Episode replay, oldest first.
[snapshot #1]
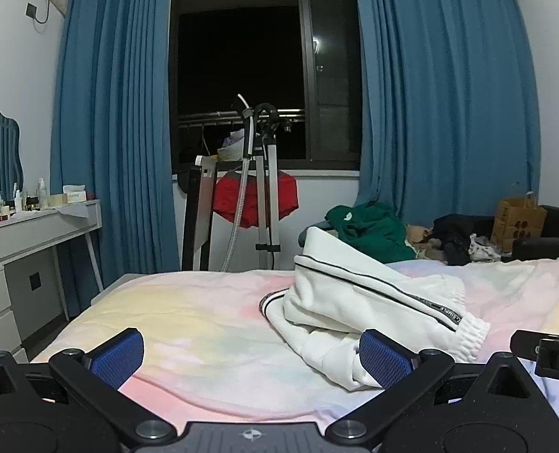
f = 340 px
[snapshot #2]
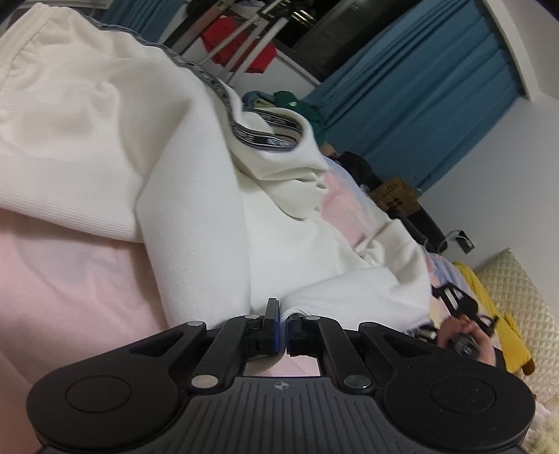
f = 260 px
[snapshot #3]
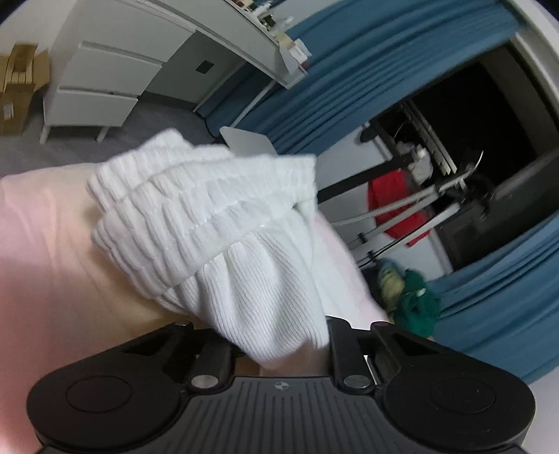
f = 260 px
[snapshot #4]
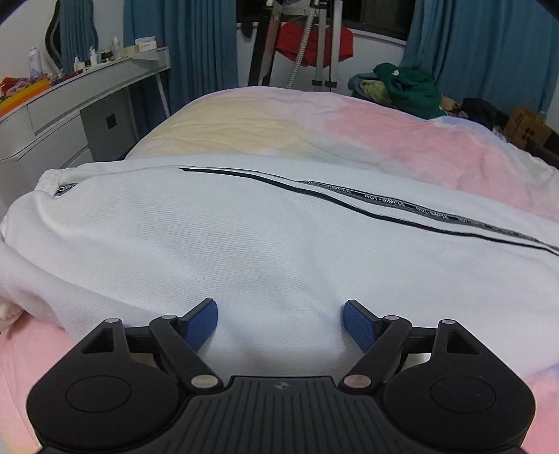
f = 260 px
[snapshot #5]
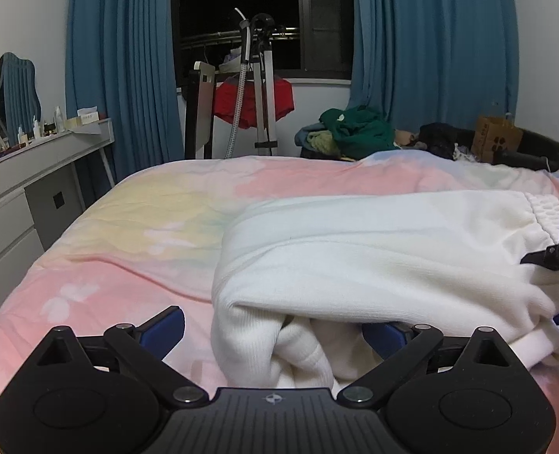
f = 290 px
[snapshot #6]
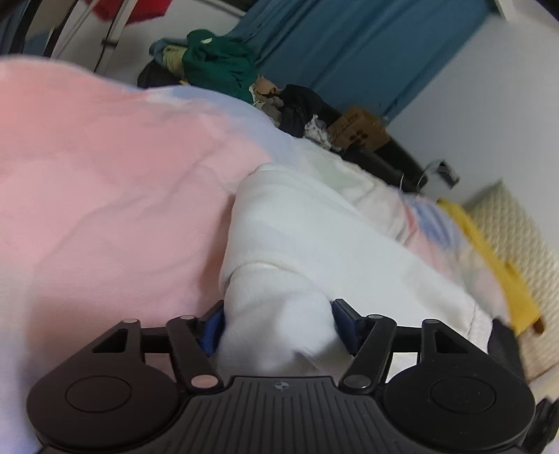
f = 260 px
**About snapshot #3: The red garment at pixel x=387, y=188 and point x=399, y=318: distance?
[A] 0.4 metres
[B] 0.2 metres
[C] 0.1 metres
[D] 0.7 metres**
[D]

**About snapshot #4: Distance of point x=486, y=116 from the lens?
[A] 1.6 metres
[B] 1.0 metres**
[B]

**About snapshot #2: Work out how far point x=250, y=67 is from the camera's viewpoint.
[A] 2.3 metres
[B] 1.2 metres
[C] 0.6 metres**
[B]

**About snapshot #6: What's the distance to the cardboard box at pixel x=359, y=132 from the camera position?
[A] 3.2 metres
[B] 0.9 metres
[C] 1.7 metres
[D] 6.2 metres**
[C]

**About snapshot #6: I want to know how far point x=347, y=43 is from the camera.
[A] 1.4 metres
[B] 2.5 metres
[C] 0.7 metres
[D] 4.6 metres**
[A]

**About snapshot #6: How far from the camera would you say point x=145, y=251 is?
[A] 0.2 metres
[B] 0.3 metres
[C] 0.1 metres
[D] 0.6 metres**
[A]

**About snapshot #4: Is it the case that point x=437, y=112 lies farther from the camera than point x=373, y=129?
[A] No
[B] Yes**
[B]

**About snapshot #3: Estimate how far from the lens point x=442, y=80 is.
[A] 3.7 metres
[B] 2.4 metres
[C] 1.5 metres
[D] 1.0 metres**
[C]

